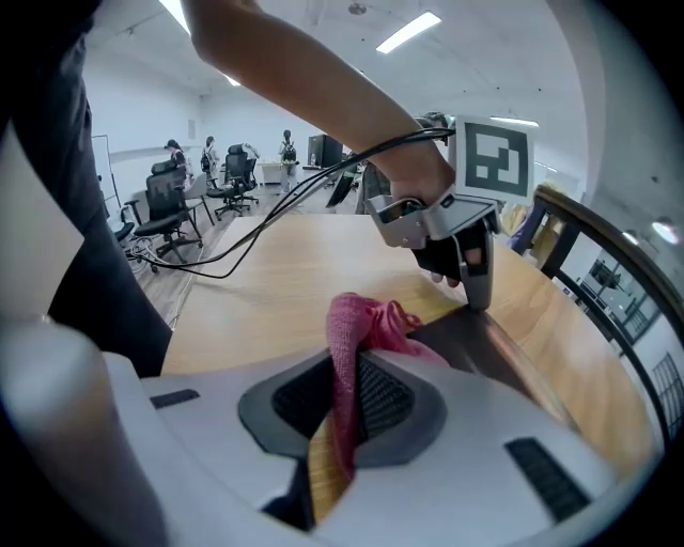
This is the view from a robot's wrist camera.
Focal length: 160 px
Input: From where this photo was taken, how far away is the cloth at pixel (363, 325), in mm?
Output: 102 millimetres
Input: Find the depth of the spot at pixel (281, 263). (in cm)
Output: 19.5 centimetres
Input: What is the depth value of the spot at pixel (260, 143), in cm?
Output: 299.1 centimetres
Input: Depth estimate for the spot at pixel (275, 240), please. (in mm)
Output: 238 millimetres
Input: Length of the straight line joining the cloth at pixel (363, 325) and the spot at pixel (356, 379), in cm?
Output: 3.5 centimetres
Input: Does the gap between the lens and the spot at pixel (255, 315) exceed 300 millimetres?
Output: No
